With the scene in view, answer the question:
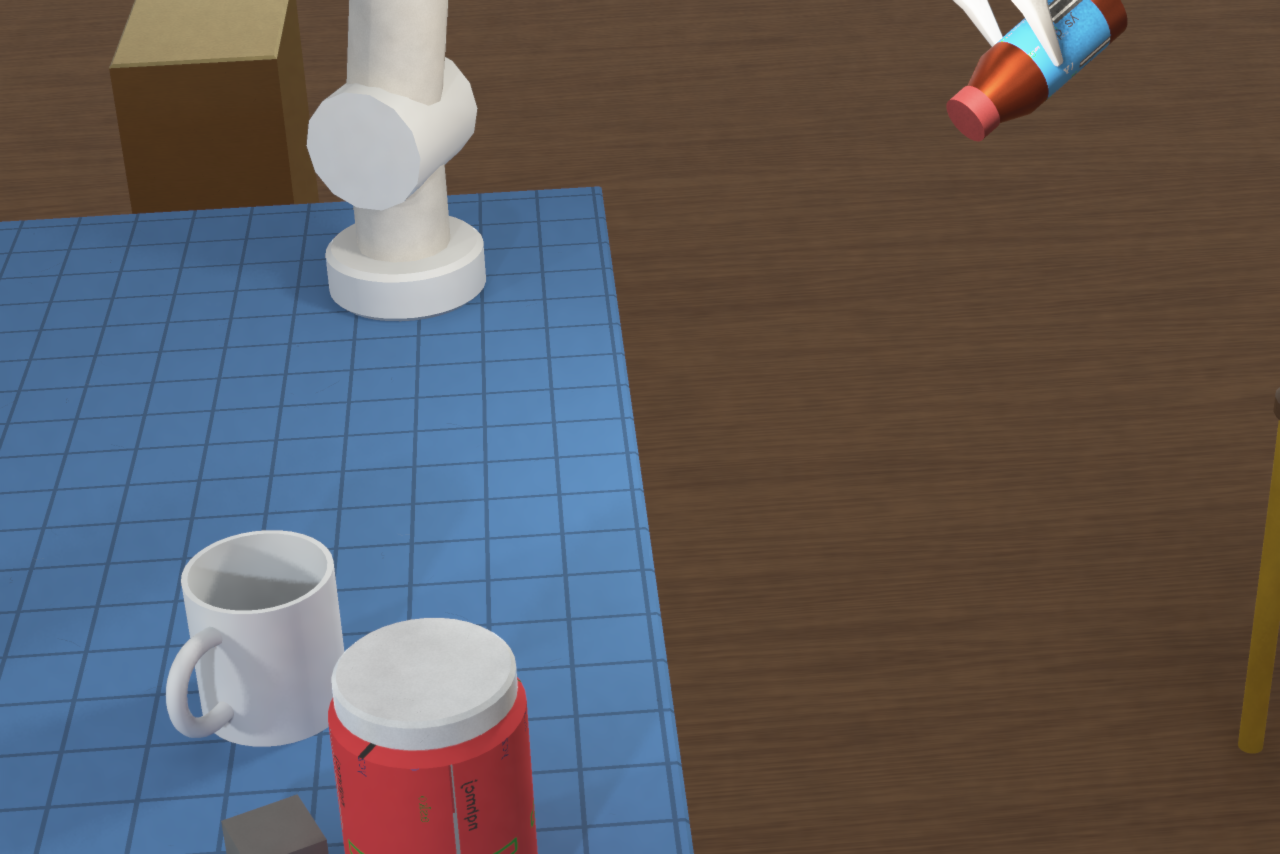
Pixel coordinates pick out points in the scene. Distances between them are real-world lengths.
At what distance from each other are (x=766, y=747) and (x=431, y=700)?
1.717 metres

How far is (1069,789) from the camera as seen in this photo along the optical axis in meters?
2.515

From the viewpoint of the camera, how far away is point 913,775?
100.23 inches

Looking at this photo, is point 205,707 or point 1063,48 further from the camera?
point 1063,48

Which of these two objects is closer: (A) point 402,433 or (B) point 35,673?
(B) point 35,673

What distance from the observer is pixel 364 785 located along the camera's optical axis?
926 millimetres

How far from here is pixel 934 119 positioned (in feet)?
13.898

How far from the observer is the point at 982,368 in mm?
3378

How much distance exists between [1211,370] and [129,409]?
89.48 inches

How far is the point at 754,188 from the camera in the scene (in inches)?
156.89

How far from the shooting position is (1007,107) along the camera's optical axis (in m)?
1.284

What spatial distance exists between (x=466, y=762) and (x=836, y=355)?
8.376 ft

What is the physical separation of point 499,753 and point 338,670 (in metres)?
0.077

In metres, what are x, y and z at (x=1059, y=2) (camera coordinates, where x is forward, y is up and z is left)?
(1.297, 0.247, -0.244)

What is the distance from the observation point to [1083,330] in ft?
11.396

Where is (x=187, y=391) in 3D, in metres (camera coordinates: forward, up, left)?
(1.425, 0.023, 0.289)

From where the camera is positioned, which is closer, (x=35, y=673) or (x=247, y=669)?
(x=247, y=669)
